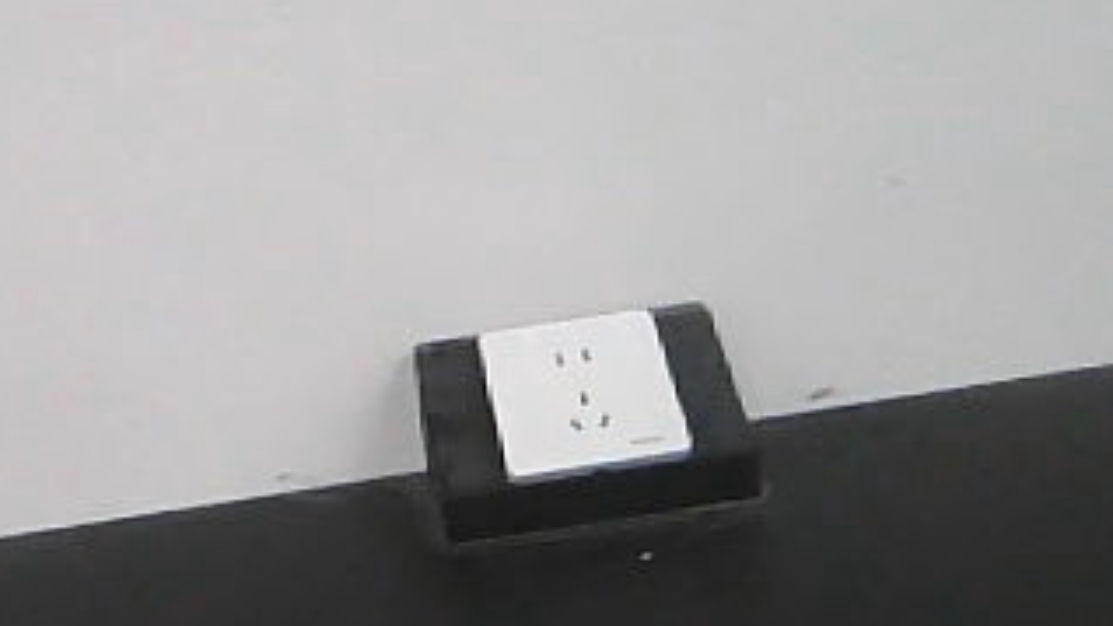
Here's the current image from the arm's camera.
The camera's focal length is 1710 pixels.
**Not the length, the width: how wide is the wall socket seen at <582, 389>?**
8.4 cm

